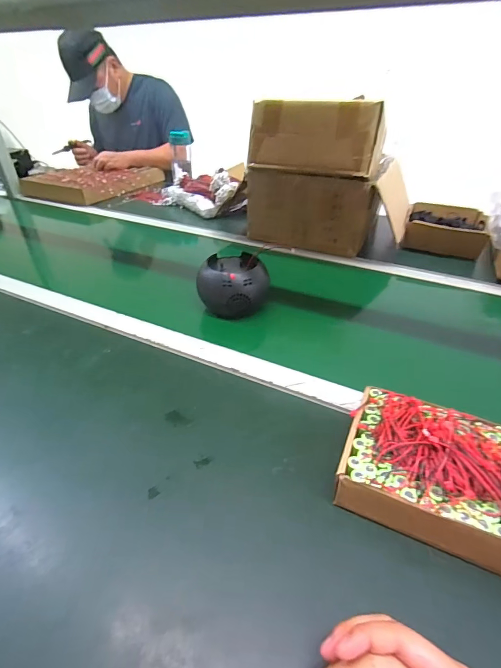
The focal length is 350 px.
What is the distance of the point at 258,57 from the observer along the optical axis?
4.933 ft

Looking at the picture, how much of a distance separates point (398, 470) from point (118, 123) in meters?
1.686

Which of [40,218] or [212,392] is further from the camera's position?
[40,218]

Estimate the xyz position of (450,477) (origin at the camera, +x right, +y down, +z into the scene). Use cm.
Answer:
(18.1, 13.0, 31.9)

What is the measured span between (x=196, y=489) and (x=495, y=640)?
0.940 ft

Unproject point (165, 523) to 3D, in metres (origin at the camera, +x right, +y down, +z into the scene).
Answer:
(-0.084, 0.187, 0.348)

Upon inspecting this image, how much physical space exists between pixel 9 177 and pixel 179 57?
83.3cm

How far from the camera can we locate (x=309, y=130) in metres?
0.757

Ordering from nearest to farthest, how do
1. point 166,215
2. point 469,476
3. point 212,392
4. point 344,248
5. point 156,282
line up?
point 469,476, point 212,392, point 344,248, point 166,215, point 156,282

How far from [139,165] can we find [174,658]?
153.6 centimetres

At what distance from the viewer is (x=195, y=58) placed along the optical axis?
1.468 m

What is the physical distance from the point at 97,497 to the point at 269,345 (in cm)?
44.6

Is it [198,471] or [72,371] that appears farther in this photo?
[72,371]

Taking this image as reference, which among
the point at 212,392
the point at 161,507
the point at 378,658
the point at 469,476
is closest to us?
the point at 378,658

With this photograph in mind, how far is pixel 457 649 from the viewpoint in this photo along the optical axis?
291 millimetres

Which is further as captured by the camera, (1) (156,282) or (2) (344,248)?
(1) (156,282)

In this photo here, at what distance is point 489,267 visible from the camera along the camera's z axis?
84.9 cm

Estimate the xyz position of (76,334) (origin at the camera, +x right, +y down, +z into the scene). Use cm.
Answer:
(-29.0, 0.1, 58.6)

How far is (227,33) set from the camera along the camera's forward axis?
1.450 metres

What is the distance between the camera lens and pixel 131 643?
27.9cm

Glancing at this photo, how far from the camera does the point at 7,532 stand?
33.9 cm

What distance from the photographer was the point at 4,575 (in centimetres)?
31.0

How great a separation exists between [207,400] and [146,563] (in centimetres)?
20.0
